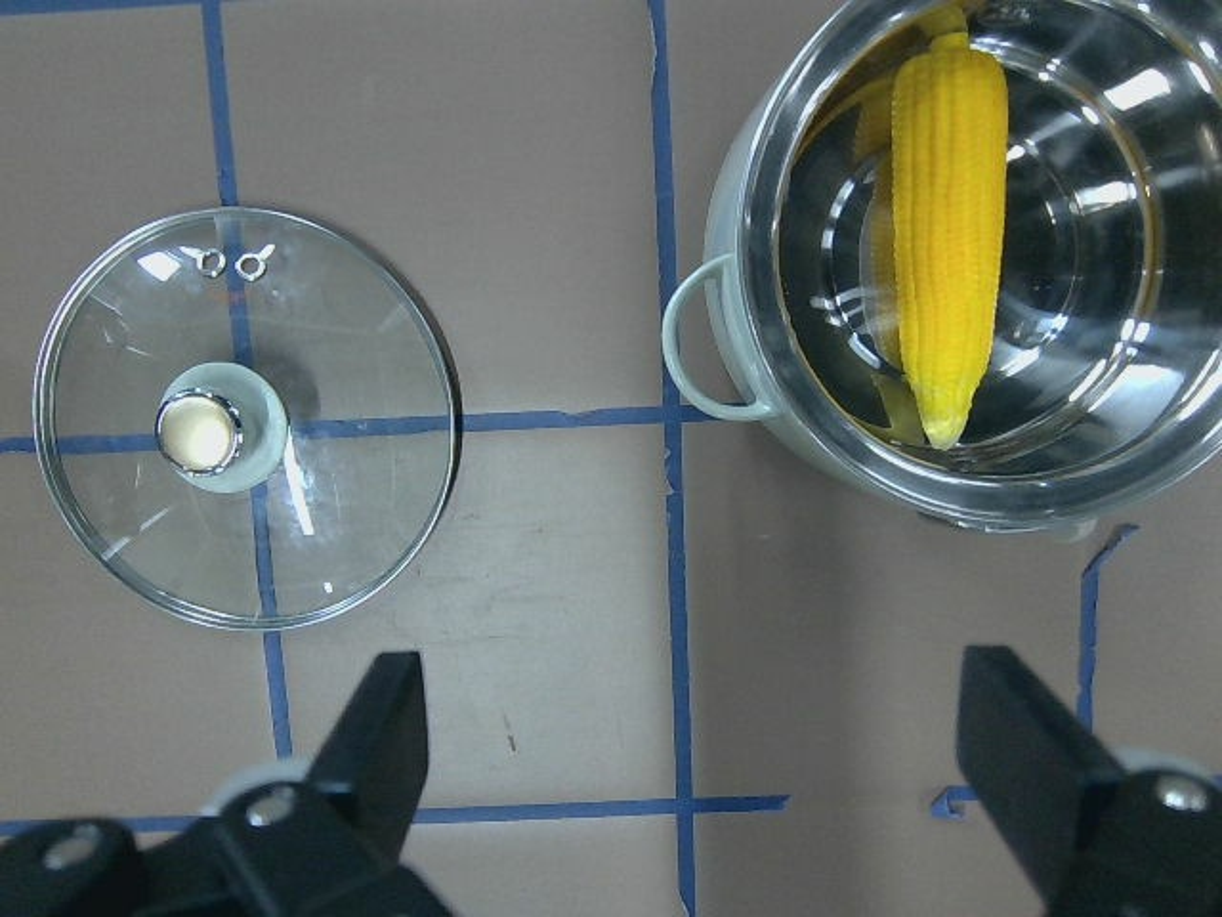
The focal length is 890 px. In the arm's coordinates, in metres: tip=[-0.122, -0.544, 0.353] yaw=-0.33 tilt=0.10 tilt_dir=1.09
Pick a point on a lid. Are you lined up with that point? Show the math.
Lid: at (249, 440)
Spot straight below the gripper: (653, 455)
Offset right in the picture ≈ -0.205 m
Offset up in the picture ≈ 0.016 m
Picture right, in the arm's axes = (cos(yaw), sin(yaw)) = (cos(-0.33), sin(-0.33)) = (0.946, -0.324)
Picture up, in the arm's axes = (-sin(yaw), cos(yaw)) = (0.324, 0.946)
Move = offset right · picture right + offset up · picture up = -0.205 · (0.946, -0.324) + 0.016 · (0.324, 0.946) = (-0.189, 0.082) m
New position = tip + move = (-0.122, -0.544) + (-0.189, 0.082) = (-0.311, -0.462) m
Length of the move = √((-0.189)² + 0.082²) = 0.206 m
Lined up (within 0.02 m)? 0.206 ≥ 0.02, so no
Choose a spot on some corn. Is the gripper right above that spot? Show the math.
Corn: at (948, 230)
Spot straight below the gripper: (653, 455)
Offset right in the picture ≈ 0.132 m
Offset up in the picture ≈ 0.110 m
Picture right, in the arm's axes = (cos(yaw), sin(yaw)) = (cos(-0.33), sin(-0.33)) = (0.946, -0.324)
Picture up, in the arm's axes = (-sin(yaw), cos(yaw)) = (0.324, 0.946)
Move = offset right · picture right + offset up · picture up = 0.132 · (0.946, -0.324) + 0.110 · (0.324, 0.946) = (0.161, 0.061) m
New position = tip + move = (-0.122, -0.544) + (0.161, 0.061) = (0.039, -0.483) m
Length of the move = √(0.161² + 0.061²) = 0.172 m
Lined up (within 0.02 m)? 0.172 ≥ 0.02, so no
